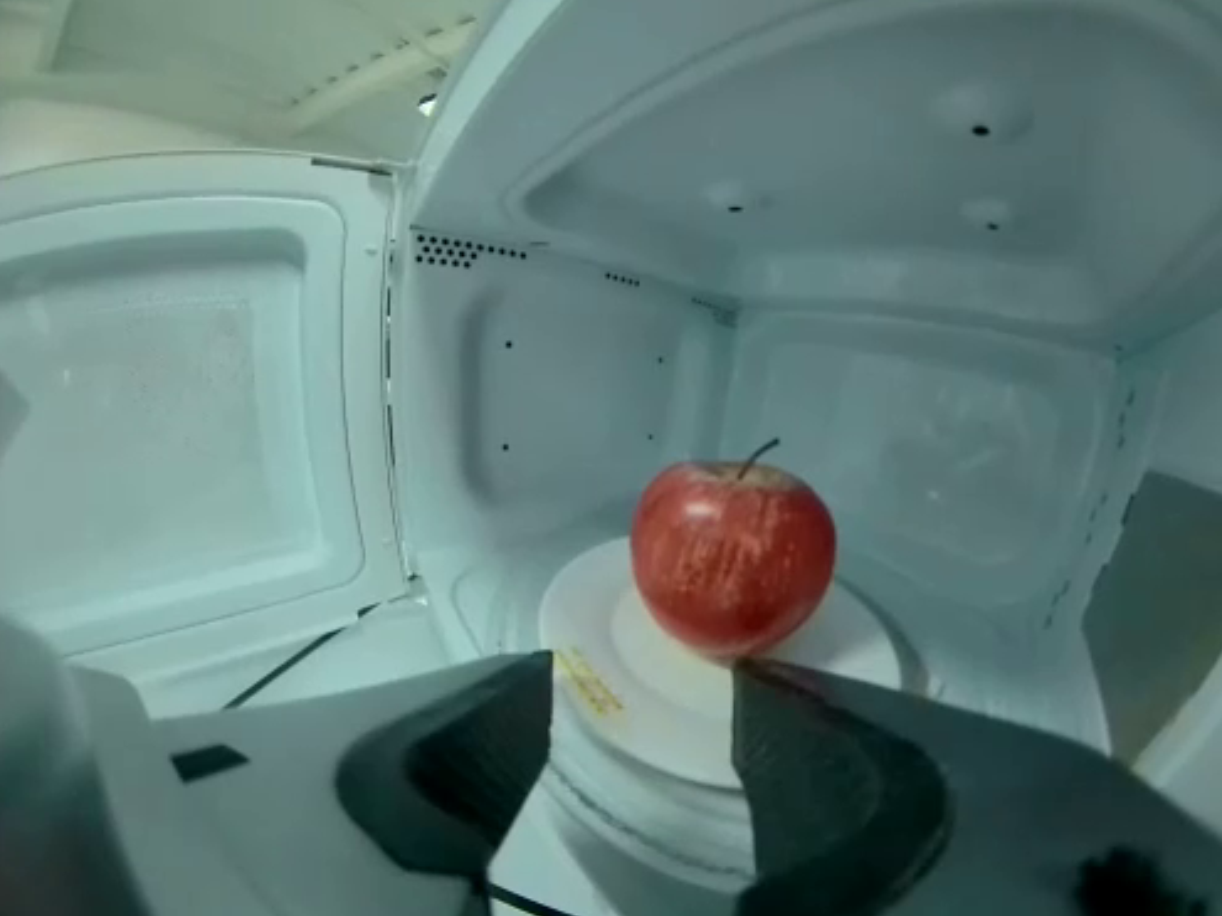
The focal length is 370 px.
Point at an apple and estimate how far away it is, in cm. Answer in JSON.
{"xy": [731, 544], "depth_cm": 10.9}
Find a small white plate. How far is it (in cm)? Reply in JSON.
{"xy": [672, 692], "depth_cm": 12.4}
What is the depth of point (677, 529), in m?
0.12
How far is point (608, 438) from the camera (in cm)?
26.8
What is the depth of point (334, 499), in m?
0.16
